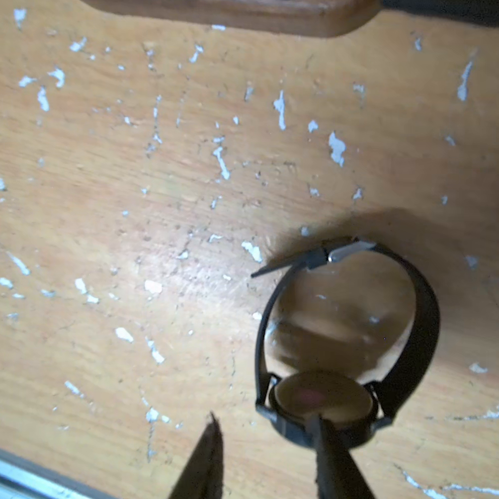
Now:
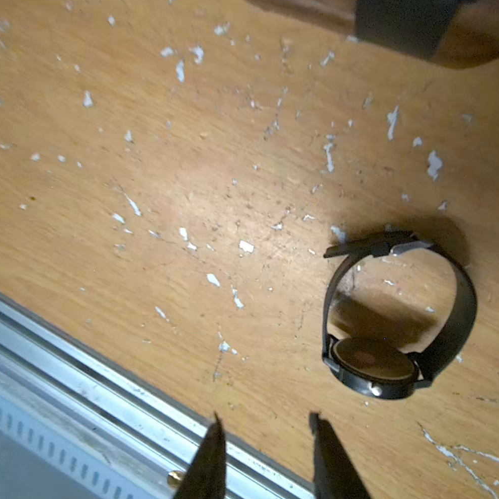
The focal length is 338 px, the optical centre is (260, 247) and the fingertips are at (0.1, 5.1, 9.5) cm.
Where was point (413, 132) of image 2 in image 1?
[306, 116]
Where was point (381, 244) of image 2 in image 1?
[314, 253]
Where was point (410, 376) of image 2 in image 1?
[369, 413]
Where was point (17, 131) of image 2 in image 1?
out of view
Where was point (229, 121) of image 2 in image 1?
[105, 144]
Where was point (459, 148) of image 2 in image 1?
[358, 123]
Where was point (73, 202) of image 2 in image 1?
out of view
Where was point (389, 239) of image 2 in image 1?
[327, 245]
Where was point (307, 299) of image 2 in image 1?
[234, 336]
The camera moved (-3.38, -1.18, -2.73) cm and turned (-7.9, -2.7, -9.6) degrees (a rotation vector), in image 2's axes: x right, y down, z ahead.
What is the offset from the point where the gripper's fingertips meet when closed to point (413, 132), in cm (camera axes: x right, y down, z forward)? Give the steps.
Same point in image 1: (306, 116)
Lens distortion: small
With the camera's turn undone = (306, 116) rotated by (7.9, 2.7, 9.6) degrees = (353, 70)
Parallax in y = 70 - 132 = -62 px
Pixels from centre = 70 - 247 = -177 px
Depth = (focal length * move down - pixels from centre * move ahead) / parallax = (338 * (-1.18) - (-177) * (-2.73)) / (-62) = (-398.84 - 483.21) / (-62) = -882.05 / (-62) = 14.2 cm
Right of the camera ~ 6.4 cm
Down from the camera ~ -4.5 cm
From the fingertips = (right, down, depth) - fingertips = (6.4, -4.5, 14.2) - (0.1, 5.1, 9.5) = (6.3, -9.6, 4.7) cm
Between the fingers? no
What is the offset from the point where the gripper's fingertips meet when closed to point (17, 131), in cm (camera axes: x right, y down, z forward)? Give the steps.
Same point in image 1: out of view, so can't triangulate
Depth by eye ~ 20.3 cm
Right of the camera ~ -14.6 cm
Down from the camera ~ -6.6 cm
From the fingertips = (right, down, depth) - fingertips = (-14.6, -6.6, 20.3) - (0.1, 5.1, 9.5) = (-14.7, -11.7, 10.8) cm
Between the fingers? no
